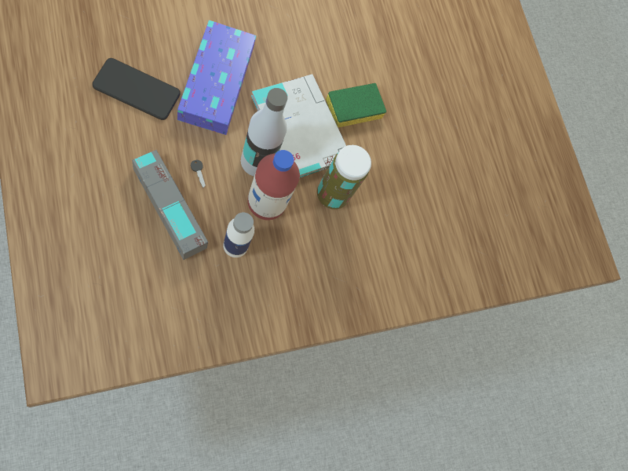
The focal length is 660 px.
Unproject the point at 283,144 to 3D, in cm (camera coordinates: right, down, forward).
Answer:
(-5.4, -16.2, 118.4)

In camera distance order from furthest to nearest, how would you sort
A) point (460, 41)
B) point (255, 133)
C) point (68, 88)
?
1. point (460, 41)
2. point (68, 88)
3. point (255, 133)

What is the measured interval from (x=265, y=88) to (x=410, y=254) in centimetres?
40.1

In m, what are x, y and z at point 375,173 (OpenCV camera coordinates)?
(0.114, -0.115, 1.223)

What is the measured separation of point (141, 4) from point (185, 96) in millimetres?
227

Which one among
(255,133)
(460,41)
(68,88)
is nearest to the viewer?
(255,133)

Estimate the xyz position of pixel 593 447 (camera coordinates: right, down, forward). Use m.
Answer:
(0.910, 0.688, 2.151)

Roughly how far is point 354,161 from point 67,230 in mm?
478

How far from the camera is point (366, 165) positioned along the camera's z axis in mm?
1054

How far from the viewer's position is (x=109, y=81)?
116.0 centimetres

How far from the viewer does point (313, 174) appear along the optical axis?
3.923ft

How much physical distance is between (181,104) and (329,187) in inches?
11.55

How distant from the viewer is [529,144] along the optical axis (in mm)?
1314

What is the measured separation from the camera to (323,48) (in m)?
1.282

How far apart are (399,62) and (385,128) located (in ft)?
0.502

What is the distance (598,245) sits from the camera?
1.276m

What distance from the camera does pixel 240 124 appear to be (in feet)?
3.924

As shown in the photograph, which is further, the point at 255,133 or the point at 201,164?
the point at 201,164

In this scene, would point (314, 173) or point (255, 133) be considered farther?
point (314, 173)

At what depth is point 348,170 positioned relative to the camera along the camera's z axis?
104.5cm

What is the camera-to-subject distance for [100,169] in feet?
3.664

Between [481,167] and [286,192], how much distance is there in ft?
1.445

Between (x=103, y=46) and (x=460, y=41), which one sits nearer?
(x=103, y=46)
